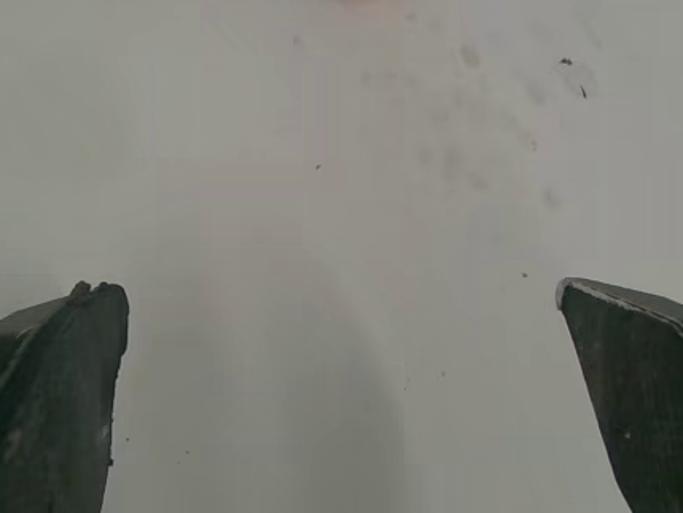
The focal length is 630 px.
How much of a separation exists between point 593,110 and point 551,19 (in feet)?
0.115

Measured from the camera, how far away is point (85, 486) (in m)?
0.078

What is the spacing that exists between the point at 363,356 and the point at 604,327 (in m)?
0.055

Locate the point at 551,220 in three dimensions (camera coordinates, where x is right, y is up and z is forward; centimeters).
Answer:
(5.8, 1.0, 17.6)

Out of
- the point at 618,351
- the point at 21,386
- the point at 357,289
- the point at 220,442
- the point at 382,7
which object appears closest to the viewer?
the point at 21,386

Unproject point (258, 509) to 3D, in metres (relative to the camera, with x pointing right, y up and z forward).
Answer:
(-0.015, -0.045, 0.112)

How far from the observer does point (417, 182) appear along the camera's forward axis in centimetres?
15.9

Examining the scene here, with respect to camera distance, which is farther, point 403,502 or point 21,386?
point 403,502

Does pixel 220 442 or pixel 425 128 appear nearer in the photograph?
pixel 220 442

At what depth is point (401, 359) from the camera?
5.38 inches

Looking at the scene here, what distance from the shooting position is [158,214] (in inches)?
4.90

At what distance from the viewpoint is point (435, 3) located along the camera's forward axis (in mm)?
188

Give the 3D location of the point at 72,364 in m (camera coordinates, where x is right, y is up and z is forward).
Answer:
(-0.033, -0.013, 0.076)

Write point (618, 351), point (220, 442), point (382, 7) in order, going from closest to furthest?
point (618, 351) → point (220, 442) → point (382, 7)

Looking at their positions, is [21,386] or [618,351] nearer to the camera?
[21,386]

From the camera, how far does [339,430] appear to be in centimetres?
12.5

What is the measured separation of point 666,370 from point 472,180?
0.099 meters

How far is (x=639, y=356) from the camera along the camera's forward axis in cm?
8.1

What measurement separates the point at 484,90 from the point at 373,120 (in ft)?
0.143

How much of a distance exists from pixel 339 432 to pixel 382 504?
16mm

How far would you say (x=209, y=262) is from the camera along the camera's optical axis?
0.125 meters

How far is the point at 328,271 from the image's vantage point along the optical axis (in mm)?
137

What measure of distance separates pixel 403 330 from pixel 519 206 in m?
0.056
